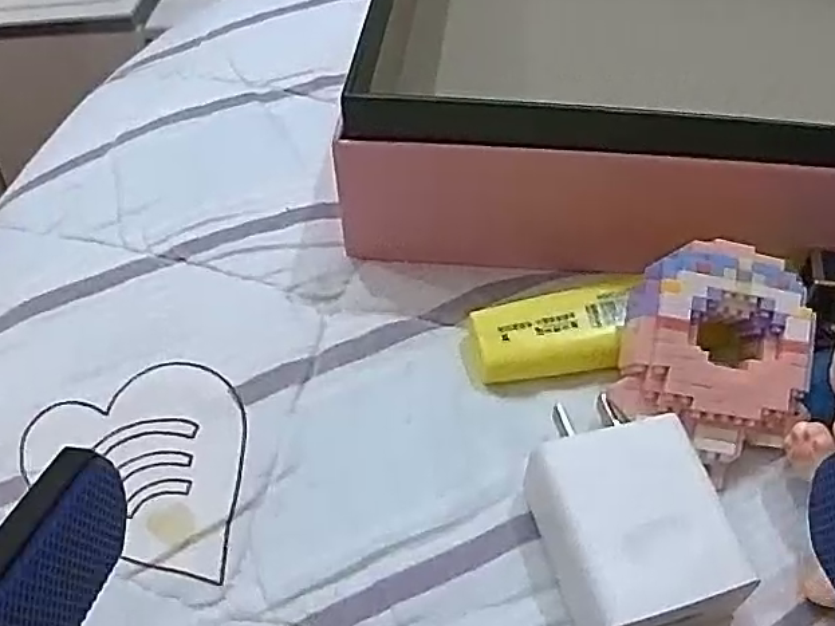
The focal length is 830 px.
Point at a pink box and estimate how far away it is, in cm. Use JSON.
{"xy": [736, 207], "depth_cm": 23.6}
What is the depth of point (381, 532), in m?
0.189
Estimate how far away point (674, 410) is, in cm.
20.2
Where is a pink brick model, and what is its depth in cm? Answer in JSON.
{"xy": [729, 361], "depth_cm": 20.6}
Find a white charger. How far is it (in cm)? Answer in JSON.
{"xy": [642, 555], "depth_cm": 16.7}
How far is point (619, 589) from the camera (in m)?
0.161
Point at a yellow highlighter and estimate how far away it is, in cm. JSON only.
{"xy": [548, 334], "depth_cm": 22.5}
